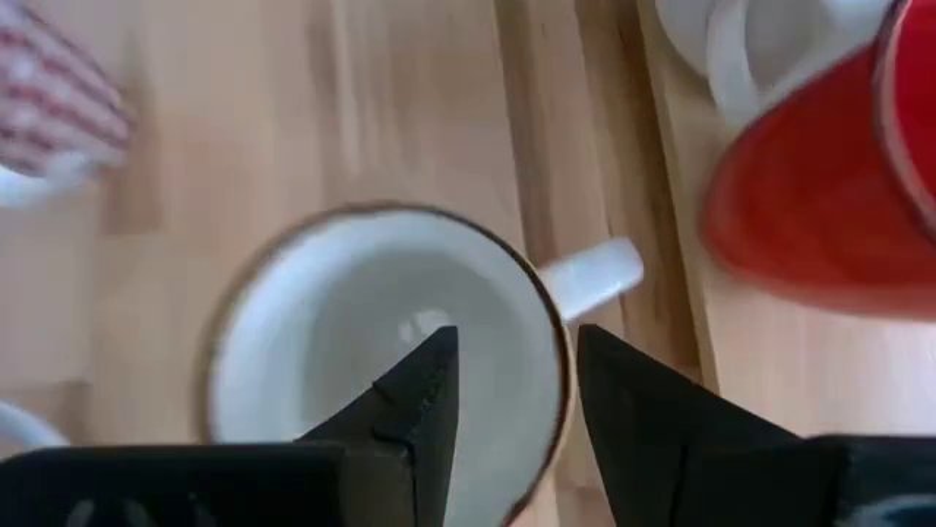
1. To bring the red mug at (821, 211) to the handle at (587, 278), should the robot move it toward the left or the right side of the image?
Left
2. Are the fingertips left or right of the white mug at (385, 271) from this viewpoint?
Right
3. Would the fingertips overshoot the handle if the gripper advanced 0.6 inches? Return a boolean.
False
